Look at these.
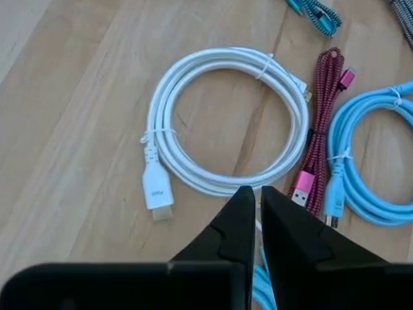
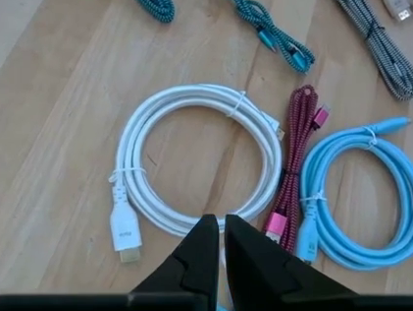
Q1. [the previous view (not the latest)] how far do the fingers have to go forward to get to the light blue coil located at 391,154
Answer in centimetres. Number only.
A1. 18.8

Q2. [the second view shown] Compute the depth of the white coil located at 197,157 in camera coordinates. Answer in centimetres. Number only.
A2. 26.7

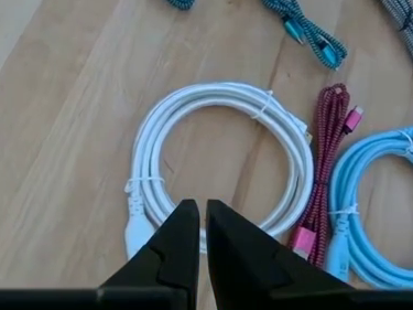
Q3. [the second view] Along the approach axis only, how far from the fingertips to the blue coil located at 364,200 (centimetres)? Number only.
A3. 18.1

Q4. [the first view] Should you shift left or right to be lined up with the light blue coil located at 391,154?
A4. right

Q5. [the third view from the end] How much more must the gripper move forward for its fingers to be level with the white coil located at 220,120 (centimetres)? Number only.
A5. 15.7

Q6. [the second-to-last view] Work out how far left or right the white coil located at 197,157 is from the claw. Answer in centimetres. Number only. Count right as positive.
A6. -0.4

